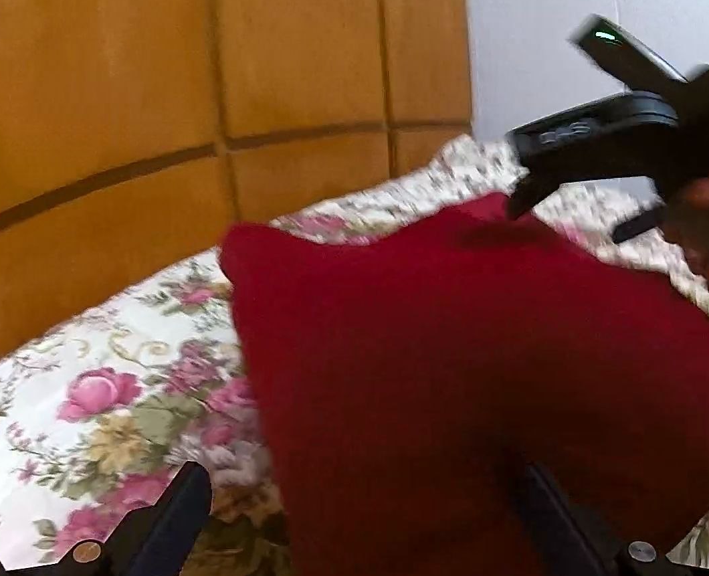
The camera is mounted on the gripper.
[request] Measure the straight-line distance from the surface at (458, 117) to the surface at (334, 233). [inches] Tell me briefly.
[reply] The surface at (458, 117) and the surface at (334, 233) are 26.7 inches apart.
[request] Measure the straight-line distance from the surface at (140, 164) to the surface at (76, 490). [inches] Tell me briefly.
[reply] The surface at (140, 164) and the surface at (76, 490) are 16.7 inches apart.
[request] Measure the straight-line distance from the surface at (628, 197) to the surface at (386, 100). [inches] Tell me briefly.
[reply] The surface at (628, 197) and the surface at (386, 100) are 21.7 inches apart.
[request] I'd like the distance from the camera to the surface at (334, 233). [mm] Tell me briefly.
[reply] The estimated depth of the surface at (334, 233) from the camera is 532 millimetres.
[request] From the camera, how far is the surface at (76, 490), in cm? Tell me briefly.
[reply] Seen from the camera, the surface at (76, 490) lies at a depth of 15.9 centimetres.
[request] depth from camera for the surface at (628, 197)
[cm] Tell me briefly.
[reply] Measured from the camera, the surface at (628, 197) is 74.1 centimetres away.
